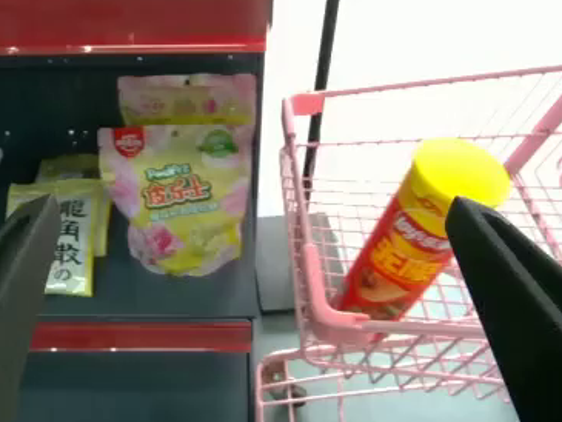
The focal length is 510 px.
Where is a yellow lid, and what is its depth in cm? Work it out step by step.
Position in the image: (458, 170)
Edges: (413, 176), (508, 176)
Apparent size = 508 − 413 = 95 px
True size ≈ 6.6 cm
Distance from the camera = focal length × true size / apparent size = 510 × 6.6 / 95 = 35.4 cm
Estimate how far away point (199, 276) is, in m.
0.67
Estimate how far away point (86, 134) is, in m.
0.77
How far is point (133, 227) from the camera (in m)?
0.64
